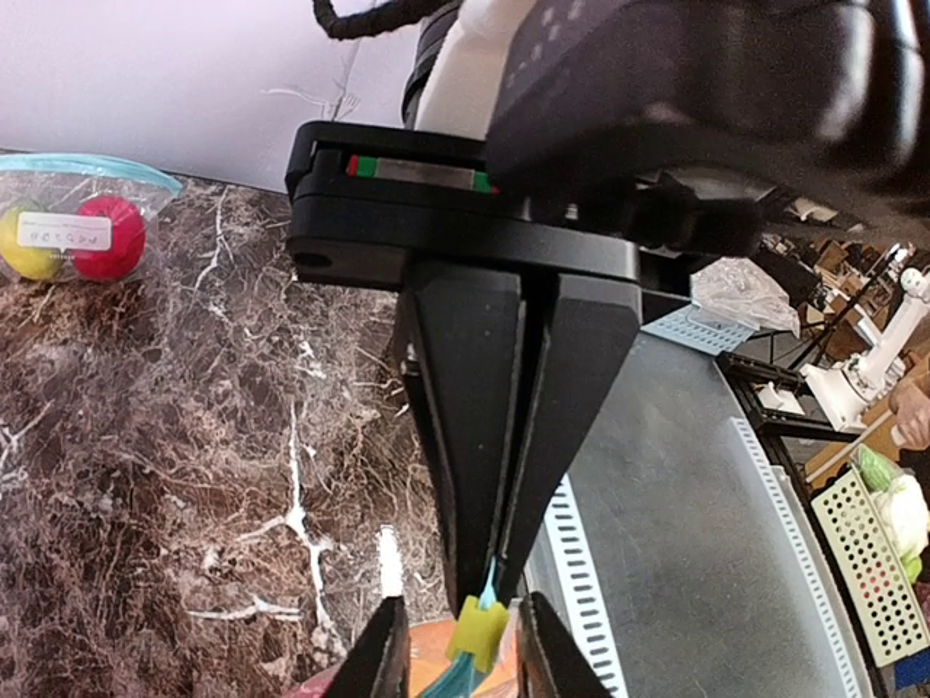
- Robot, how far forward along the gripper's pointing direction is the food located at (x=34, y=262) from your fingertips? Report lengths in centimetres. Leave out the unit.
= 24.8
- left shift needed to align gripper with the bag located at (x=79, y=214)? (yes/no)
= Yes.
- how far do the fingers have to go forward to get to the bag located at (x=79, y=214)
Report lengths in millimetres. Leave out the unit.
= 268
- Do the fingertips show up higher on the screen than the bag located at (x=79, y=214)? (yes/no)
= No.
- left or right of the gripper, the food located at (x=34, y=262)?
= left
